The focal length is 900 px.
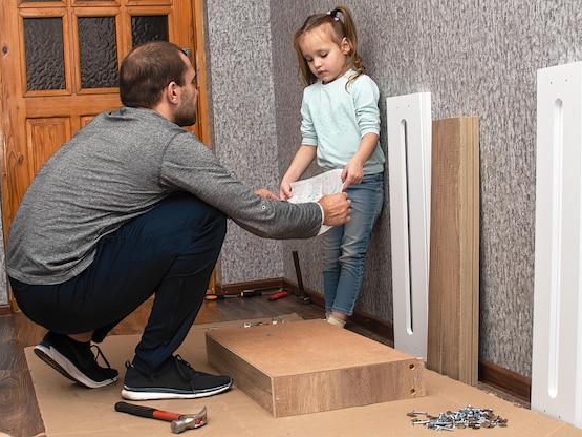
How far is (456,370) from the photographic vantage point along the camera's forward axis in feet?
7.70

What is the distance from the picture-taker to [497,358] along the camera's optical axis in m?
2.32

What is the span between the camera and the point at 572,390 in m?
1.90

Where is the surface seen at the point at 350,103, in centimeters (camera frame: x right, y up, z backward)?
(20, 38, -294)

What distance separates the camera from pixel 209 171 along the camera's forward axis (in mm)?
2193

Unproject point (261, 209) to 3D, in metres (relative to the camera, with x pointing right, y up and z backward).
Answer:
(-0.07, 0.02, -2.25)

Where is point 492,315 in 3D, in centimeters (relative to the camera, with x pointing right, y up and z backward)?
(53, -25, -235)

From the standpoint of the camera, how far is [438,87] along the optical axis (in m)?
2.57

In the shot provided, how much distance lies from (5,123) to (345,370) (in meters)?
2.41

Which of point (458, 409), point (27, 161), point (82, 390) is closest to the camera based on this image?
point (458, 409)

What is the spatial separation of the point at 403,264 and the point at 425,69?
1.92 feet

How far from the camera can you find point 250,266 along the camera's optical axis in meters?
4.16

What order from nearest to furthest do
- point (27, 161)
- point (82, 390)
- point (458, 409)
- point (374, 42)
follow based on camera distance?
point (458, 409) → point (82, 390) → point (374, 42) → point (27, 161)

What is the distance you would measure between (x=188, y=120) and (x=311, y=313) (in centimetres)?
129

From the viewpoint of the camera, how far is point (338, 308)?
2963 mm

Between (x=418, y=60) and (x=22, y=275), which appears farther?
(x=418, y=60)

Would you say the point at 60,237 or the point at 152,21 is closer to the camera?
the point at 60,237

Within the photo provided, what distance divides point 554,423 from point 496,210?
0.60m

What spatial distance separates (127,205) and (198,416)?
0.56 metres

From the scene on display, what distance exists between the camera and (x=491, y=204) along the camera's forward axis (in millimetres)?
2320

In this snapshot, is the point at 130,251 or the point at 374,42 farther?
the point at 374,42

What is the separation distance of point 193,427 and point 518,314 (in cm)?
84

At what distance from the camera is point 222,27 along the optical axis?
404 cm
